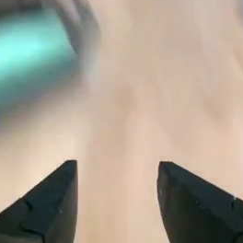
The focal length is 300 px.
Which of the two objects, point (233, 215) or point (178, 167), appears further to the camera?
point (178, 167)

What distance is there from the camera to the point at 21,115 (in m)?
0.29

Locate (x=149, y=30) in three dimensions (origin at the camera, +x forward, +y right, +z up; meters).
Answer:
(0.351, 0.032, 0.107)

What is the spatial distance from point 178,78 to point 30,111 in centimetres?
16.3

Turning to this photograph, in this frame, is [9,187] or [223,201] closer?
[223,201]

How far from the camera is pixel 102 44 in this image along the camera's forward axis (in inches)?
13.20

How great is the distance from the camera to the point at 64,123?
296mm

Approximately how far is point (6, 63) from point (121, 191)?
0.16 meters

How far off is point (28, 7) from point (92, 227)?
0.714ft

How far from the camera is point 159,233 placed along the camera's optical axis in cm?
27.4

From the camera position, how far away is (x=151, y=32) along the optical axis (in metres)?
0.35

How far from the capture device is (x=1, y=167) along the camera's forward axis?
272mm

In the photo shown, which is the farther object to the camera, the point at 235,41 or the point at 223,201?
the point at 235,41

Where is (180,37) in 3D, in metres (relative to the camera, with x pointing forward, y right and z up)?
(0.353, 0.067, 0.098)

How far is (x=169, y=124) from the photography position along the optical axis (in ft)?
1.02

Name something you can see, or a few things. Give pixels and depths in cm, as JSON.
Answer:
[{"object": "green stapler", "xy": [7, 60], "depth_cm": 25.2}]

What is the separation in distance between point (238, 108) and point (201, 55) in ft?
0.23

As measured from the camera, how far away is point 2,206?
10.23 inches
